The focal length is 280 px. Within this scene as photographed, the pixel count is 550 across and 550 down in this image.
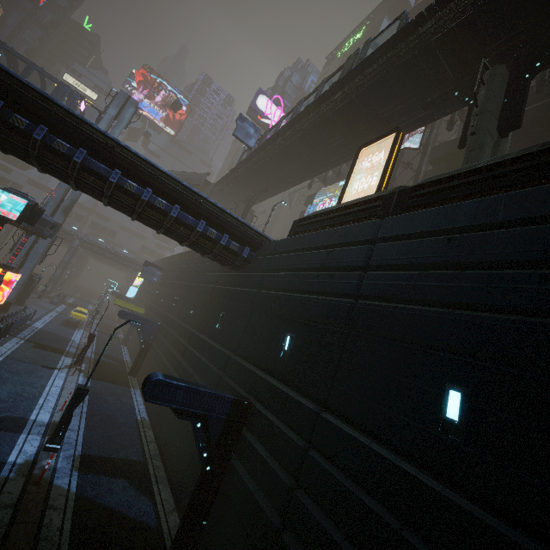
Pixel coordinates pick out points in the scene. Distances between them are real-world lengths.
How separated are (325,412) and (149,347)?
21198 mm

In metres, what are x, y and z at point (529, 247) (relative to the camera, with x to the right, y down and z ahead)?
(4.80, -0.53, 5.18)

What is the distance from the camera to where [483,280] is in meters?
5.55

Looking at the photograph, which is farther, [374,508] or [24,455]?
[24,455]

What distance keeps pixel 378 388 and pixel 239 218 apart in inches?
395

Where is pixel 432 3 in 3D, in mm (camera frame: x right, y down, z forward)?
(7316, -12578, 12758)

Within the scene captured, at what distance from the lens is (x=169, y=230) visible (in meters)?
13.4

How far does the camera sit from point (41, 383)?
629 inches

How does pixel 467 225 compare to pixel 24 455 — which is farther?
pixel 24 455

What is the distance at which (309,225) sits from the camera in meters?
12.9

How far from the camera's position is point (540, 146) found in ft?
21.5

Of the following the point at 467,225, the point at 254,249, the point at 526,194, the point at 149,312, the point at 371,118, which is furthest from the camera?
the point at 149,312

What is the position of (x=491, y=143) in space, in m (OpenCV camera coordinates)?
(8.63, -5.27, 10.98)

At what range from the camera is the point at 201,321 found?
58.6ft

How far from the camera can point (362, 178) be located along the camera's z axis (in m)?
29.0

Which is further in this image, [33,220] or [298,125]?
[298,125]

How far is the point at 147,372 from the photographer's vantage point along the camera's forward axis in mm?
22484

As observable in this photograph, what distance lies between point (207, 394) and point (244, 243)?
26.7 ft

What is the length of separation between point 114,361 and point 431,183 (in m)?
28.9

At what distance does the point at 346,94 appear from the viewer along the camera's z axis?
1778 cm

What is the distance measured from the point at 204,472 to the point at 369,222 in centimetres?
973

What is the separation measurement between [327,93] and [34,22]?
10594cm

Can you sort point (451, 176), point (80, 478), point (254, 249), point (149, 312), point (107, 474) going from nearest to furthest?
1. point (451, 176)
2. point (80, 478)
3. point (107, 474)
4. point (254, 249)
5. point (149, 312)
